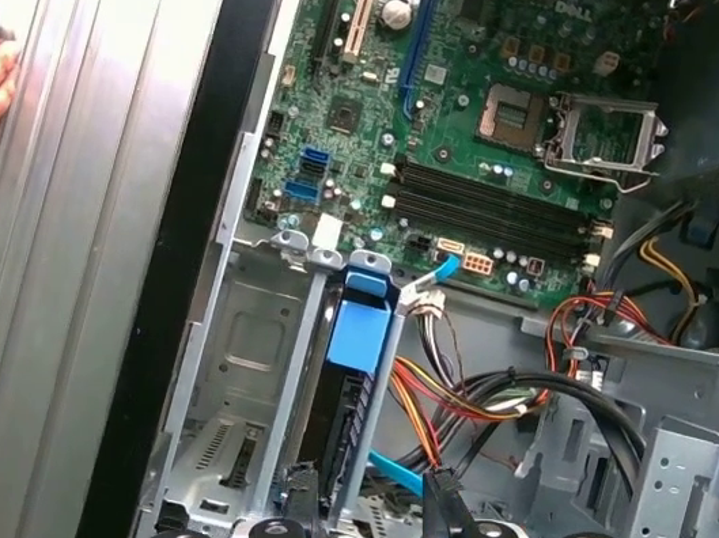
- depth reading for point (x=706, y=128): 13.0 in
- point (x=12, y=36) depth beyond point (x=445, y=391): 2.3 in
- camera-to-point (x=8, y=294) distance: 14.4 in
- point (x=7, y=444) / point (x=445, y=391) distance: 12.2 in
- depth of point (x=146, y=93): 14.9 in
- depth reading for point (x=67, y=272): 14.6 in
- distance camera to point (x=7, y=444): 14.3 in
